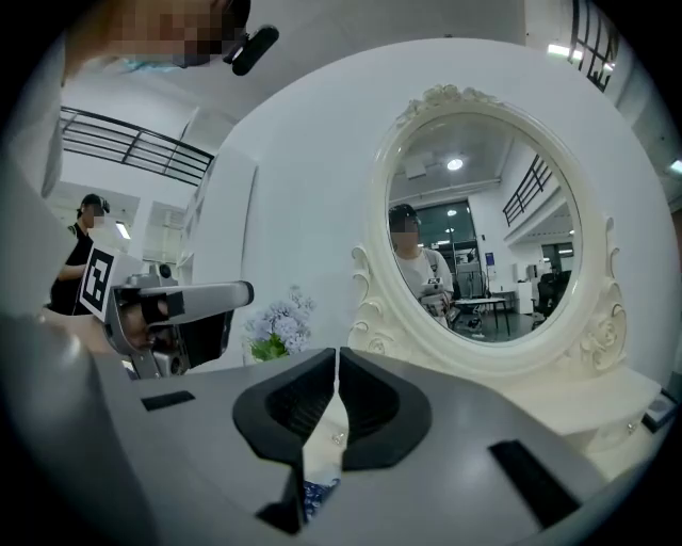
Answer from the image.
Along the camera's viewing axis, the spot at column 427, row 242 is 33.5 centimetres out.
Depth comparison of the spot at column 428, row 186 and the spot at column 297, row 191: the farther is the spot at column 297, row 191.
As far as I can tell, the spot at column 383, row 322 is 33.0 centimetres from the camera.
The distance from the camera to the spot at column 339, row 256 comes out to 41.8 centimetres.
Of the spot at column 405, row 357 and the spot at column 294, row 293, the one sitting further away is the spot at column 294, row 293.
As the crow flies, the spot at column 383, row 322 to the spot at column 405, row 357 is 8.8 centimetres.
